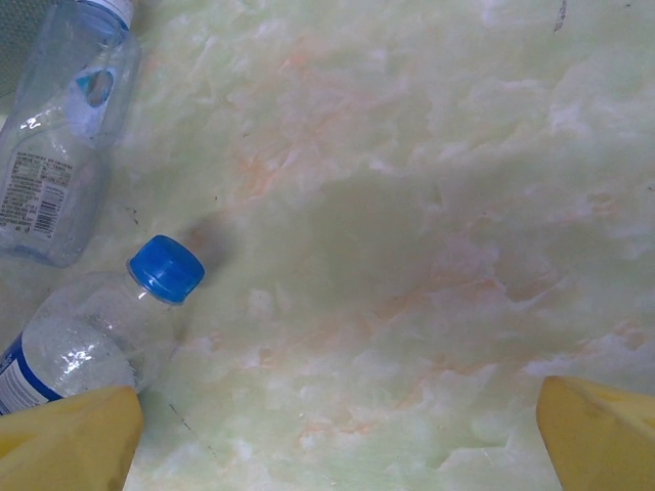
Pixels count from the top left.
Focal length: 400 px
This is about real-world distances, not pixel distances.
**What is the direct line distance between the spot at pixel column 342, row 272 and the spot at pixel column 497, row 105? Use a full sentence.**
As the crow flies, the spot at pixel column 342, row 272 to the spot at pixel column 497, row 105 is 0.102 m.

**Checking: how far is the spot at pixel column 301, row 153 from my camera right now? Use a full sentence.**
As far as I can tell, the spot at pixel column 301, row 153 is 0.209 m from the camera.

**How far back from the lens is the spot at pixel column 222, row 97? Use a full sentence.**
The range from the camera to the spot at pixel column 222, row 97 is 0.241 m.

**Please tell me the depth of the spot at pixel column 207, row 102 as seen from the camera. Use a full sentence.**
The estimated depth of the spot at pixel column 207, row 102 from the camera is 0.244 m.

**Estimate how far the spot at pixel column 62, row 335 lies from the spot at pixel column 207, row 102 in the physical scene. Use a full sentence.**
Going straight from the spot at pixel column 207, row 102 to the spot at pixel column 62, row 335 covers 0.152 m.

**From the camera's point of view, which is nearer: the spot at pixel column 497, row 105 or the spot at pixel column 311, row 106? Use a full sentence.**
When the spot at pixel column 497, row 105 and the spot at pixel column 311, row 106 are compared by distance to the camera, the closer is the spot at pixel column 497, row 105.

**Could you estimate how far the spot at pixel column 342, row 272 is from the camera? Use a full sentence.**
The distance from the camera to the spot at pixel column 342, row 272 is 0.184 m.

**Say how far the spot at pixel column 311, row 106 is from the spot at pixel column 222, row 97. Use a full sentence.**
From the spot at pixel column 311, row 106 to the spot at pixel column 222, row 97 it is 0.063 m.

